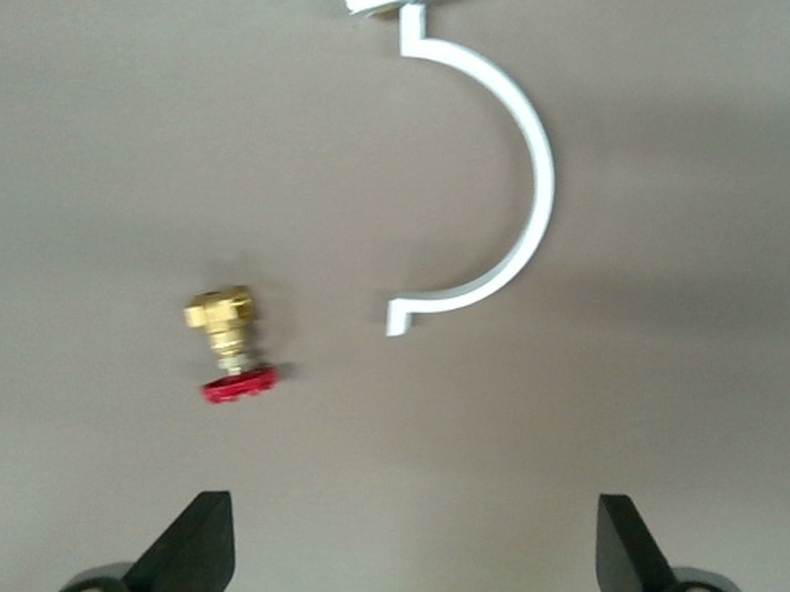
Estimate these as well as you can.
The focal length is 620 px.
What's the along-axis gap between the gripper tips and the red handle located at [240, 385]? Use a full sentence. To be level with the red handle located at [240, 385], the gripper must still advance 9.8in.
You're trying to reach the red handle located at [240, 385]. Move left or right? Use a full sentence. The red handle located at [240, 385] is positioned to the gripper's left.
